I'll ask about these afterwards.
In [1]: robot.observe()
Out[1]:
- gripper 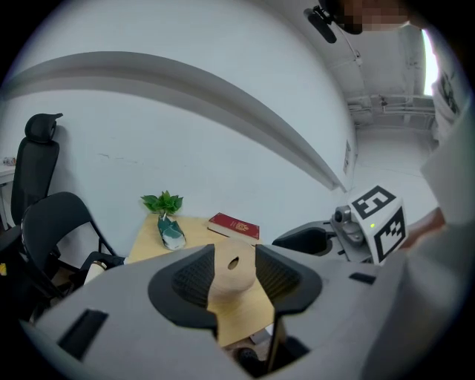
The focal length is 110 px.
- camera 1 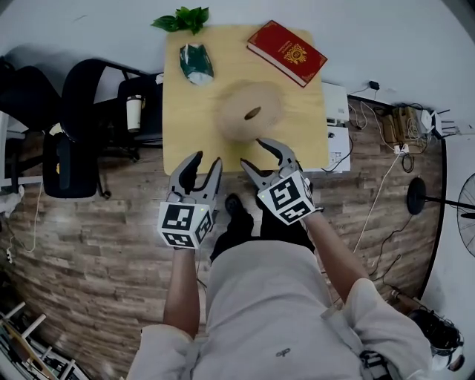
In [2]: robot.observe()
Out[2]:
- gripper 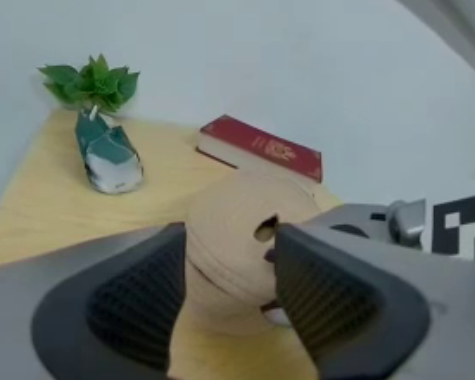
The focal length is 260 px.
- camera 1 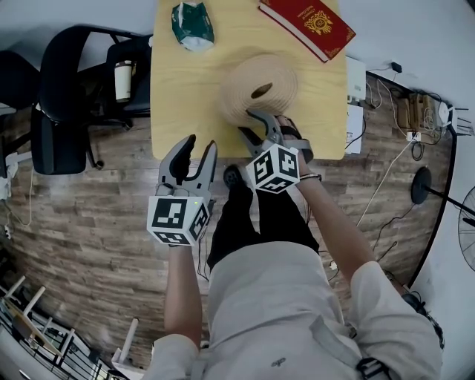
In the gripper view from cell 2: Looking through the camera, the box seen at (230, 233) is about 300 mm away.
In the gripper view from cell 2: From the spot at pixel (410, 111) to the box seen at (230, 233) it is 1131 mm.
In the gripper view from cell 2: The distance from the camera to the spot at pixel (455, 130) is 1340 mm.
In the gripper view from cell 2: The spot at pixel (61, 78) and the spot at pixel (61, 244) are 391 mm apart.
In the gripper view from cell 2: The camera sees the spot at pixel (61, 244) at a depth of 282 mm.
